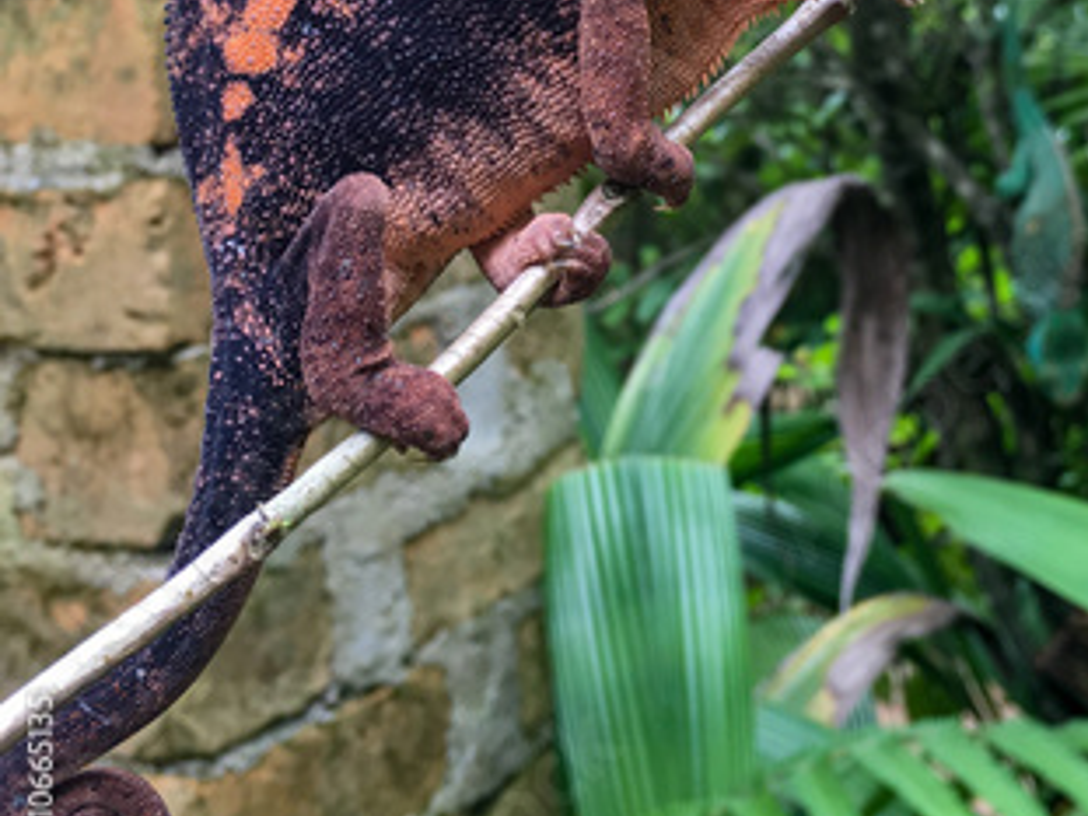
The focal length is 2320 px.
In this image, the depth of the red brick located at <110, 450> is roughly 75 centimetres.
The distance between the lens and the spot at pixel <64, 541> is 76 centimetres.
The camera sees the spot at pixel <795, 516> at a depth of 111 centimetres.
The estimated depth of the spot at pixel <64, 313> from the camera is 75 centimetres.
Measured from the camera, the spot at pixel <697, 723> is 83 centimetres away.
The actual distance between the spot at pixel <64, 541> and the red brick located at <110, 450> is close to 4 centimetres.
